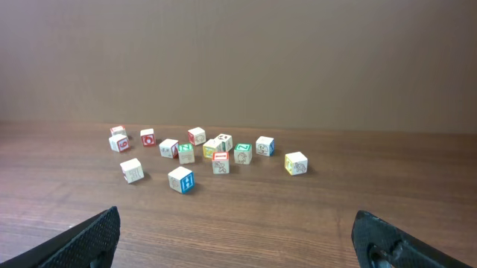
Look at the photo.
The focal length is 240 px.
<question>if the hand moves 40cm straight ahead, does it still fall short of the lone yellow-green cube</question>
<answer>No</answer>
<question>Sideways, where's the lone yellow-green cube compared to the fingertips? Report lengths in cm.</question>
<answer>Right by 10.5cm</answer>
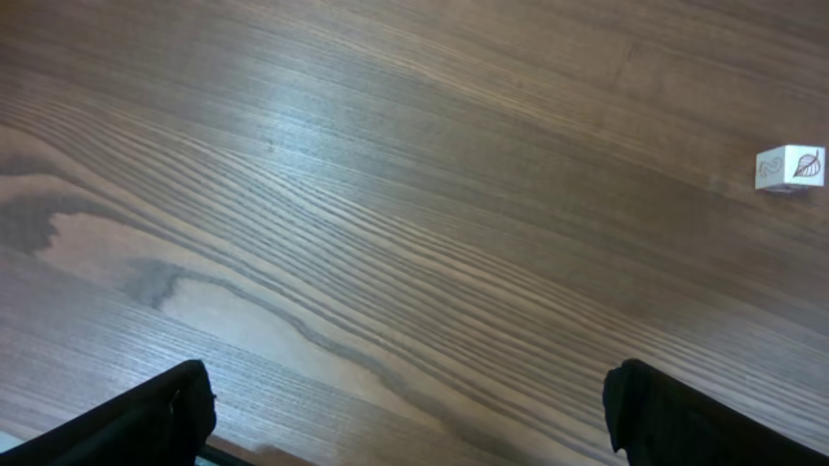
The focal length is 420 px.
<question>if the hand moves 40cm straight ahead, does it still fall short of the lone cube</question>
<answer>No</answer>
<question>Sideways, where's the lone cube compared to the fingertips? Report lengths in cm.</question>
<answer>Right by 28.8cm</answer>
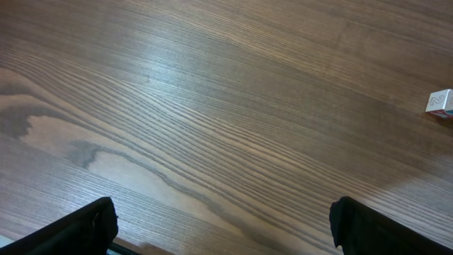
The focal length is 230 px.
<question>if the hand moves 10cm straight ahead, does it still fall short of the lone cube at 441,103</question>
<answer>Yes</answer>
<question>Sideways, where's the lone cube at 441,103 compared to the fingertips? Report lengths in cm.</question>
<answer>Right by 29.8cm</answer>
